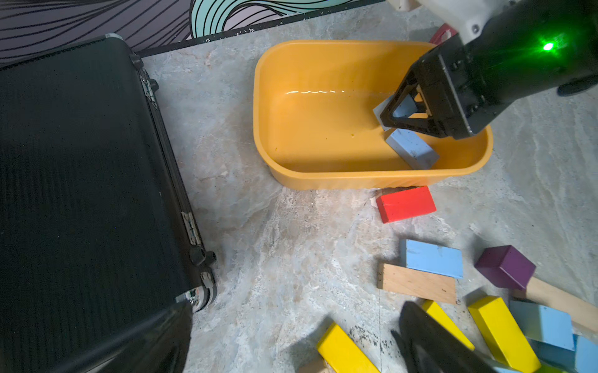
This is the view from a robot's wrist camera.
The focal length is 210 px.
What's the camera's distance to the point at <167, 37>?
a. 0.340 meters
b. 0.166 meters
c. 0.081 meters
a. 0.340 meters
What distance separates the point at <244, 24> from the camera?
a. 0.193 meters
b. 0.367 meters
b. 0.367 meters
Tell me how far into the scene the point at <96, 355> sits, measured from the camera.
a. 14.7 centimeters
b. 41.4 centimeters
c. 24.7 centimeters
a. 14.7 centimeters
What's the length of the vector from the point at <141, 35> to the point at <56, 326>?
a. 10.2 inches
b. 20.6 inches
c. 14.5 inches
c. 14.5 inches
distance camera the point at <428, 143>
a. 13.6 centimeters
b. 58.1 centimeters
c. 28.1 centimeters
c. 28.1 centimeters
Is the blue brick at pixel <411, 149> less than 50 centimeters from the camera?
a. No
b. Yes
b. Yes
